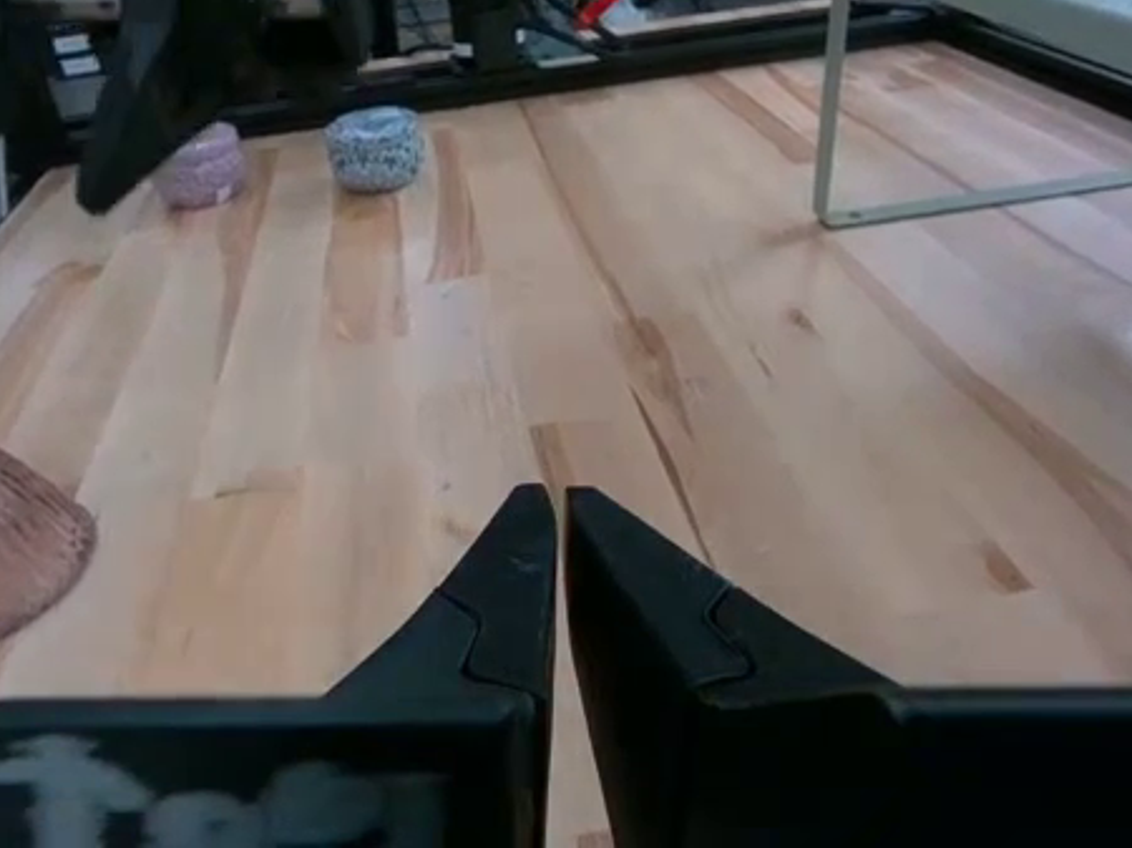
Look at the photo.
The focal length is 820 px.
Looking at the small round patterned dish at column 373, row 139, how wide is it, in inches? Probably around 2.2 inches.
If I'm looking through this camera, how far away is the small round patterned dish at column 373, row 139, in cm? Its depth is about 50.2 centimetres.
